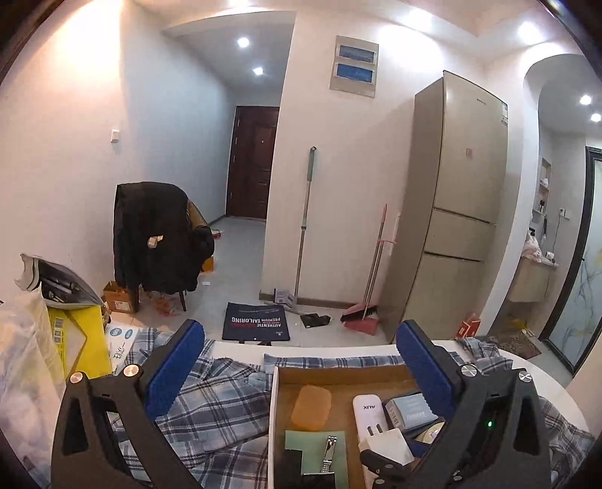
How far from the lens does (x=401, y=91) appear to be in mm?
1248

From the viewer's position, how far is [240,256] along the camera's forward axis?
2603 mm

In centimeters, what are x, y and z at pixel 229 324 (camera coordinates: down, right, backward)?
(47.5, -47.9, -145.9)

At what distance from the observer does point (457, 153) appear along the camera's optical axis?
0.941 meters

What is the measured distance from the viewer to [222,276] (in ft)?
6.897

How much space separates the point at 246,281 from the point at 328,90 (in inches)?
67.84

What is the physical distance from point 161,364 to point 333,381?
267 millimetres

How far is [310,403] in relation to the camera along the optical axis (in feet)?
0.787

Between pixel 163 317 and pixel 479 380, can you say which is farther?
pixel 163 317

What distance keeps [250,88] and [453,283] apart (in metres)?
4.221

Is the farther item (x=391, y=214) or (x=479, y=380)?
(x=391, y=214)

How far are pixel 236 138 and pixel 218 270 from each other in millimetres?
2819

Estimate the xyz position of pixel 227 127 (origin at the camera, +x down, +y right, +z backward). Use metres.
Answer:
(-2.227, -1.283, -3.491)

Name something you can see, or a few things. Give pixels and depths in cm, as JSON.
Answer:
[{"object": "fridge", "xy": [459, 211], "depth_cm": 104.5}, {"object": "black coat", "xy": [158, 241], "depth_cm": 111.6}]

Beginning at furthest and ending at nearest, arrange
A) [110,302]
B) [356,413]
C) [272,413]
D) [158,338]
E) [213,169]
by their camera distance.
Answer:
[213,169]
[110,302]
[158,338]
[356,413]
[272,413]

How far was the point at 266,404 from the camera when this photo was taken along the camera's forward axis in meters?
0.247

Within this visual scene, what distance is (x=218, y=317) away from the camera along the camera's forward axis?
4.985ft

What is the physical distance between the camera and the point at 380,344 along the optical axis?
1.441 m
